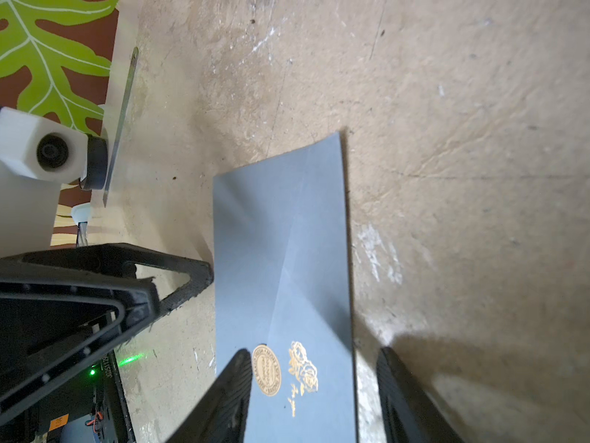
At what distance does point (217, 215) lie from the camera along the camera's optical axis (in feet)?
0.597

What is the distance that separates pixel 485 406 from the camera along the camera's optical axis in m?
0.073

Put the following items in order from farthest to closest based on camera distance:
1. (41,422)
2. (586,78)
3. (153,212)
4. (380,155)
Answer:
1. (41,422)
2. (153,212)
3. (380,155)
4. (586,78)

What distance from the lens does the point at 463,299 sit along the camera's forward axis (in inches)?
3.07

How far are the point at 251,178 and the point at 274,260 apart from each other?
0.165ft

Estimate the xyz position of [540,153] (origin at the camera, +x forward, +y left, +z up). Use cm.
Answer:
(6.5, -7.0, 1.8)

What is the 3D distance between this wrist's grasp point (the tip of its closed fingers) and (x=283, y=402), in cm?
5.7

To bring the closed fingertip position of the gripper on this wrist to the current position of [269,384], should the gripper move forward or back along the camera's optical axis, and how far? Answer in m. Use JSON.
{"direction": "forward", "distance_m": 0.046}

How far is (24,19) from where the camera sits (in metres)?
0.364

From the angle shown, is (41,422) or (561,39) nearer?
(561,39)

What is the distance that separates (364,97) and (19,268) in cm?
16.0

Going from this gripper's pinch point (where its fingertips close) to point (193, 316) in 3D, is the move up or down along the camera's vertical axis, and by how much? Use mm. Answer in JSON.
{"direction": "down", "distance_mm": 21}

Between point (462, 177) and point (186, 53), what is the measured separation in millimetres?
239

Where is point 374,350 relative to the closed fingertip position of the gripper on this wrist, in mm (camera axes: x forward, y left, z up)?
(4, -25, 2)

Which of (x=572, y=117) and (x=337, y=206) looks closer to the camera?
(x=572, y=117)

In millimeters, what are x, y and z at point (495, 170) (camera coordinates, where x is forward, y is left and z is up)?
(72, -62, 15)

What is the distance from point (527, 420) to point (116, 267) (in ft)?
0.742

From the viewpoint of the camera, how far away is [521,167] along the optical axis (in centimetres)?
6.8

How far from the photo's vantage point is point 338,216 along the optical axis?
11.1 cm

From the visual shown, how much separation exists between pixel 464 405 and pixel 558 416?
0.076ft

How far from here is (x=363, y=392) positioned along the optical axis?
0.336 ft

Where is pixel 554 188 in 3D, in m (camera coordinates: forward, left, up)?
(0.063, -0.072, 0.009)

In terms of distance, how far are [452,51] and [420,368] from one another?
0.343 feet

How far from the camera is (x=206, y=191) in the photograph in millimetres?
194

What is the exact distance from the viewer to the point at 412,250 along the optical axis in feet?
0.293

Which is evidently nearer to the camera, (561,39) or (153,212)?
(561,39)

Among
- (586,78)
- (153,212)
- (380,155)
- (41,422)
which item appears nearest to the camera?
(586,78)
